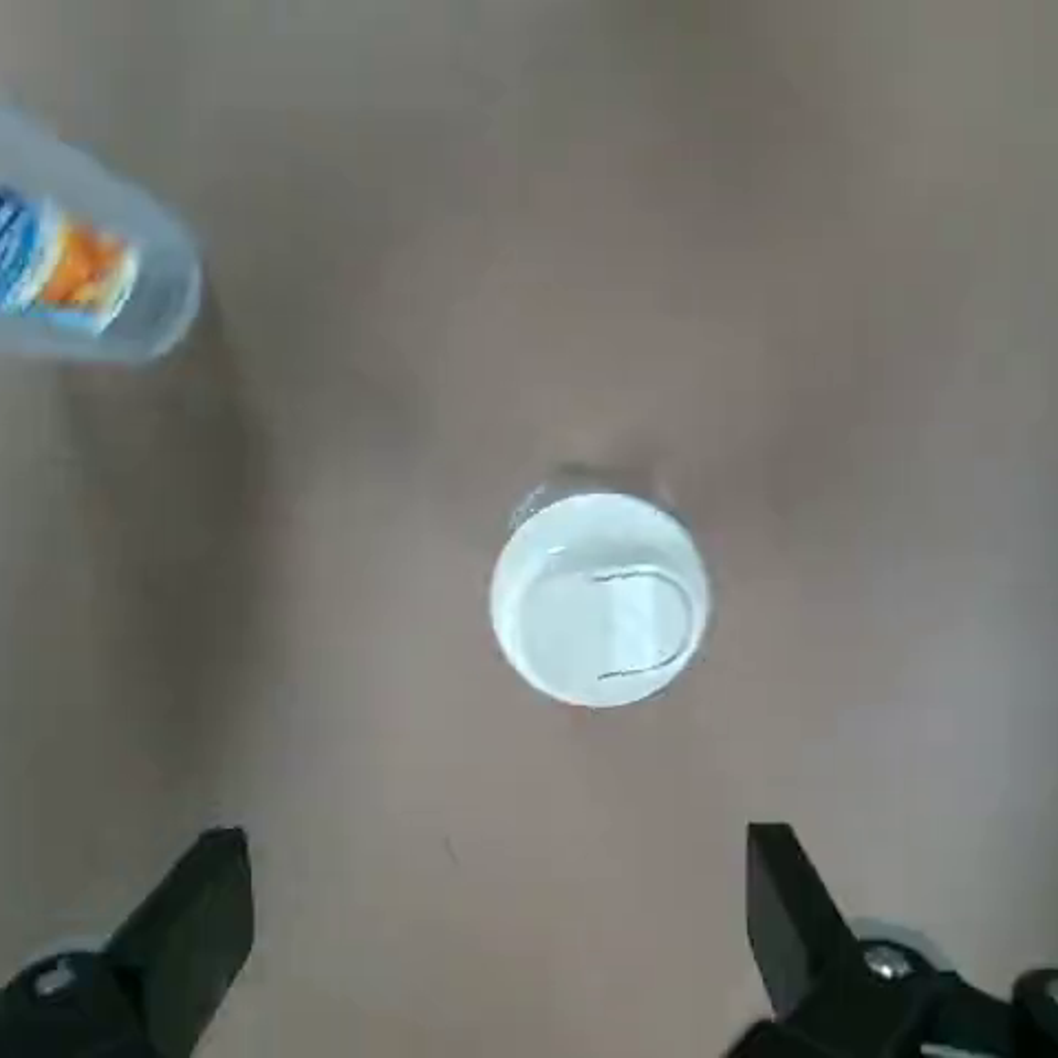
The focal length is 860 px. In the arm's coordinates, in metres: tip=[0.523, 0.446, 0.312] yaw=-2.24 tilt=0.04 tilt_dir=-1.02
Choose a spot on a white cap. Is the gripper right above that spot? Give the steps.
White cap: at (598, 600)
Going straight down, the gripper lands at: (532, 590)
Gap right in the image ≈ 0.020 m
Gap up in the image ≈ 0.035 m
Image right, in the arm's axes = (cos(yaw), sin(yaw)) = (cos(-2.24), sin(-2.24)) = (-0.620, -0.784)
Image up, in the arm's axes = (-sin(yaw), cos(yaw)) = (0.784, -0.620)
Move = gap right · image right + gap up · image up = 0.020 · (-0.620, -0.784) + 0.035 · (0.784, -0.620) = (0.015, -0.037) m
Goal = tip + move = (0.523, 0.446) + (0.015, -0.037) = (0.538, 0.409) m
Length of the move = √(0.015² + (-0.037)²) = 0.040 m
Lined up (within 0.02 m)? 0.040 ≥ 0.02, so no
